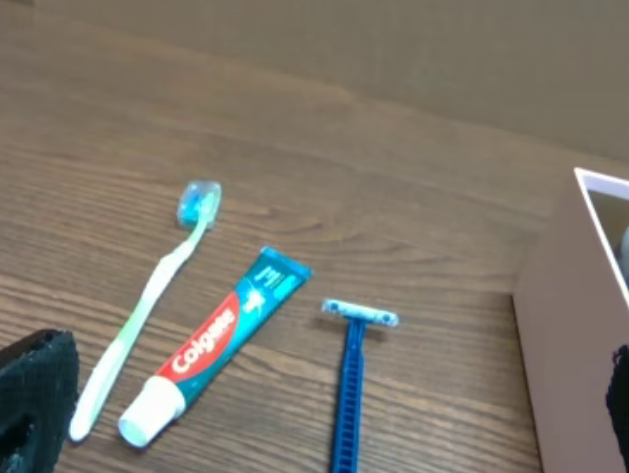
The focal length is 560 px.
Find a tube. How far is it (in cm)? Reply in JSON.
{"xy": [276, 275], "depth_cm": 33.8}
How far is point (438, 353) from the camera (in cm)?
32.5
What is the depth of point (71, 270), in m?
0.319
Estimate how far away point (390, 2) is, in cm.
56.8
